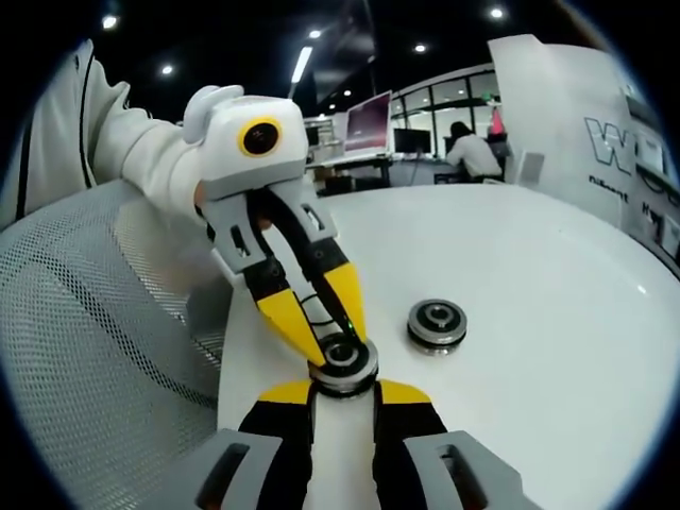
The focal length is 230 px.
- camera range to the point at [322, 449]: 8.9 centimetres
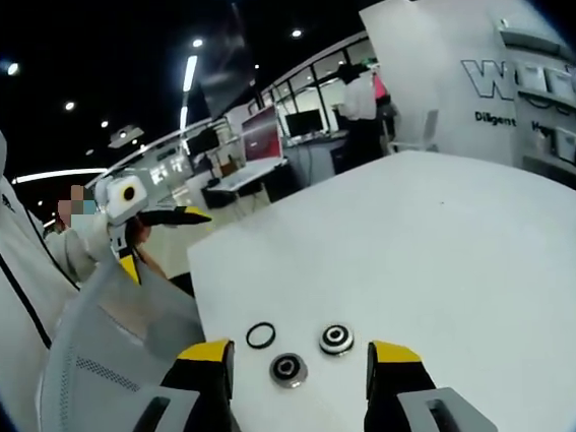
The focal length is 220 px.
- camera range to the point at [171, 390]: 4.8 centimetres
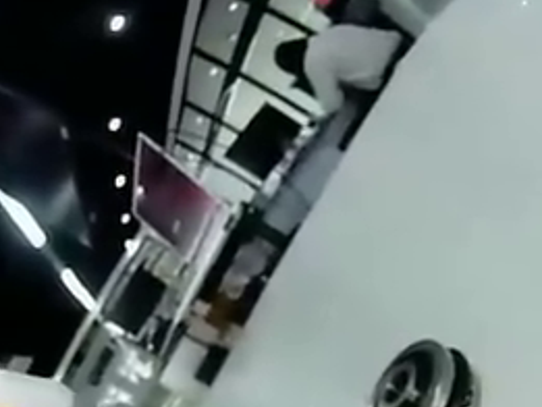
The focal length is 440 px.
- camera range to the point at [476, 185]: 22.9 centimetres
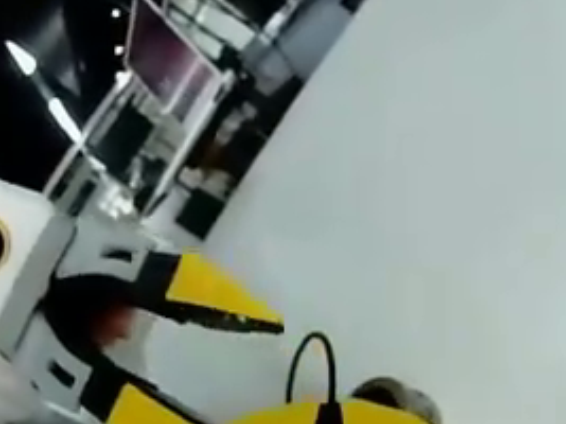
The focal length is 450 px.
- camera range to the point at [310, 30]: 225.0 centimetres
